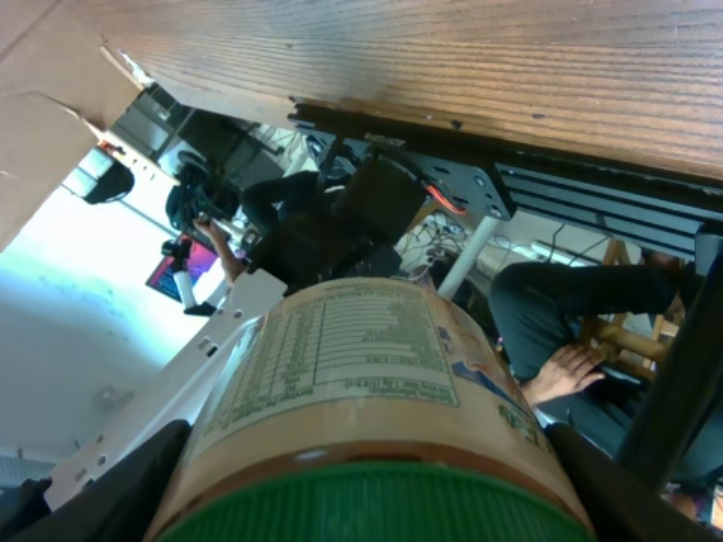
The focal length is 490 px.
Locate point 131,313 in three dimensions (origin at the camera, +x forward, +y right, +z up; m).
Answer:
(4.578, -2.112, -0.396)

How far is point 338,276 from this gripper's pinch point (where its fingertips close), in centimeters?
27.8

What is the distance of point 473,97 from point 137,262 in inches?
188.60

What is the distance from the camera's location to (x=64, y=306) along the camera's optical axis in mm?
4275

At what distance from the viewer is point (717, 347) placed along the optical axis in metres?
0.24

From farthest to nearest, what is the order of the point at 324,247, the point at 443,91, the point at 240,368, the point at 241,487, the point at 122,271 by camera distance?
1. the point at 122,271
2. the point at 324,247
3. the point at 443,91
4. the point at 240,368
5. the point at 241,487

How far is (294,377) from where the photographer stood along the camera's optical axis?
8.1cm

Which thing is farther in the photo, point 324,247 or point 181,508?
point 324,247

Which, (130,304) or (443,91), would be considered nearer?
(443,91)

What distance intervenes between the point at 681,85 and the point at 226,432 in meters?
0.23

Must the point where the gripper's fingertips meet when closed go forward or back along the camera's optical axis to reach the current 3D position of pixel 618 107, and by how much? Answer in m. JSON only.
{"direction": "forward", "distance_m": 0.147}

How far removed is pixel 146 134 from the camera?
14.634 feet

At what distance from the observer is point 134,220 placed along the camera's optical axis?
4570 mm

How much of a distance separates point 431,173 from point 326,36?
129mm

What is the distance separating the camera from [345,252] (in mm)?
373

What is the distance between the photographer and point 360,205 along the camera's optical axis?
1.290 ft

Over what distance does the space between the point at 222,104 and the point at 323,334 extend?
2.269 ft

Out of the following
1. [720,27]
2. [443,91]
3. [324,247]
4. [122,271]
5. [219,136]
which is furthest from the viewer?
[122,271]

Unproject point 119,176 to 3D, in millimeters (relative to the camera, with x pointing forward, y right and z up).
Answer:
(1712, -832, 325)

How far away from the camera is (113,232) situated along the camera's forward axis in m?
4.44

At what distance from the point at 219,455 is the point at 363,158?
358mm

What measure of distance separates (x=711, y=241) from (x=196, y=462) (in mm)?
274

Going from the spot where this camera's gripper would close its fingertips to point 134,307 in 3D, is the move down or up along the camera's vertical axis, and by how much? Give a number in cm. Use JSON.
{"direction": "down", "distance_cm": 30.7}

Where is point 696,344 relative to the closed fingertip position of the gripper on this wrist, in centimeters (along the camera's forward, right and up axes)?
(14.9, 17.0, -0.3)

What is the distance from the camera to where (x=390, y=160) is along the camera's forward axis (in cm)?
39.7

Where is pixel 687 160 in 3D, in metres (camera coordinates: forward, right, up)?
(0.243, 0.168, 0.057)

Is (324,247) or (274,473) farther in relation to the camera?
(324,247)
